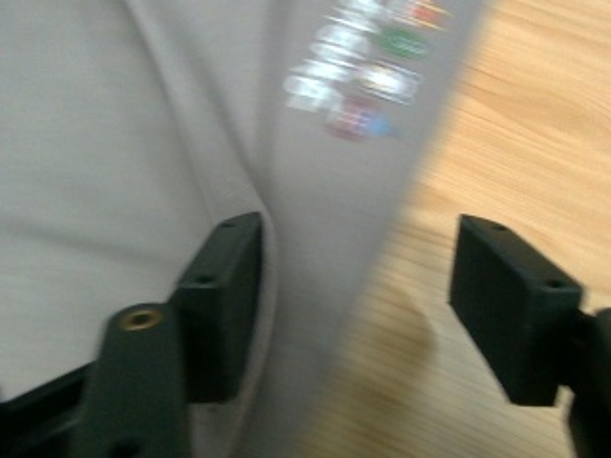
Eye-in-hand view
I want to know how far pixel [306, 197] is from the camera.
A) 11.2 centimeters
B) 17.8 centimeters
A) 11.2 centimeters
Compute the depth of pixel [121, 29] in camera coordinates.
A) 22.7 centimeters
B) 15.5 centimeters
B) 15.5 centimeters
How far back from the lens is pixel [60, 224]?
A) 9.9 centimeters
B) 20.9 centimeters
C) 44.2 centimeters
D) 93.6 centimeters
A) 9.9 centimeters
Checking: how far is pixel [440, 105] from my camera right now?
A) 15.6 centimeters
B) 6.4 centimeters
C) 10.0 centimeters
A) 15.6 centimeters
